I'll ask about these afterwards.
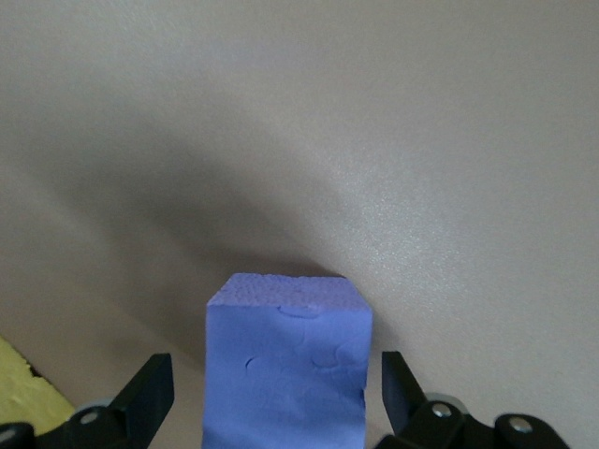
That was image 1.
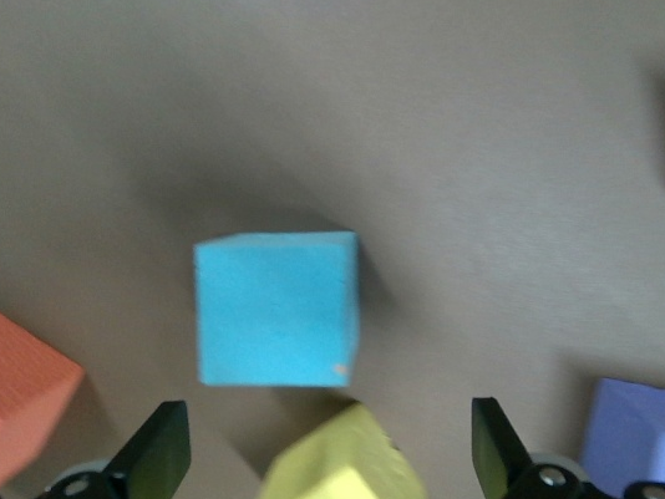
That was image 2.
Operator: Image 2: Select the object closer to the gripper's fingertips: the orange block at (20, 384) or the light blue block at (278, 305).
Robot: the light blue block
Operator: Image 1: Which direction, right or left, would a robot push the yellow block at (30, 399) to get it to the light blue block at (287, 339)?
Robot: right
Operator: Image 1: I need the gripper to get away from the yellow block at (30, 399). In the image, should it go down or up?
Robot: up
